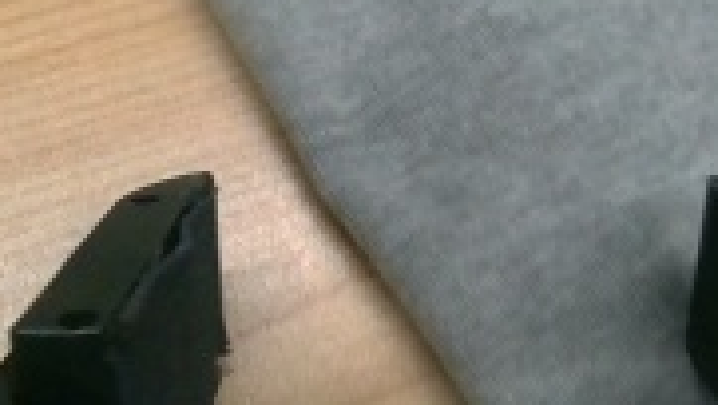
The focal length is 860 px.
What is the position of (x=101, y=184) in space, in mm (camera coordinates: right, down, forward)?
(-34, -2, 115)

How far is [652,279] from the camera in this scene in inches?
3.87

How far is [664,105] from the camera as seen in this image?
11.1 cm

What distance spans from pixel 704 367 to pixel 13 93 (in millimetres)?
95

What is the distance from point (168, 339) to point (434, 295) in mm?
32

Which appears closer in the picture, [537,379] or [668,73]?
[537,379]

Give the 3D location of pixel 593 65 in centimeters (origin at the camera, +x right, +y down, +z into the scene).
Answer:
(3.1, -1.8, 11.2)

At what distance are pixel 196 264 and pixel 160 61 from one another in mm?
49

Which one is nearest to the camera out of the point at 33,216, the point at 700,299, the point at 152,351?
the point at 152,351

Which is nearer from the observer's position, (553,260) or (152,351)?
(152,351)

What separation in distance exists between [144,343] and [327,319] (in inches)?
1.67

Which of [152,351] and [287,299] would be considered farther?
[287,299]

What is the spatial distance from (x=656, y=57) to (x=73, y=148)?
0.08m

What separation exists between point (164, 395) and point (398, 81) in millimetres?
49

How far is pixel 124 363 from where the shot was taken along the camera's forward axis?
2.60 inches

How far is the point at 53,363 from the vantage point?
0.215ft

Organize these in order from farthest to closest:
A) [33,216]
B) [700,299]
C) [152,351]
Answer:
[33,216] > [700,299] > [152,351]

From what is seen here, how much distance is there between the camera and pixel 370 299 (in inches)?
4.26

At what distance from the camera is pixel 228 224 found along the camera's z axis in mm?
114

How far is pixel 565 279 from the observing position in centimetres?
9.7

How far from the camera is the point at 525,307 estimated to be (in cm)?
9.6

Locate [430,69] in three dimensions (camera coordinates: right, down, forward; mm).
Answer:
(9, -17, 107)

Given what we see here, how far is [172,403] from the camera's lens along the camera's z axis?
0.08 m
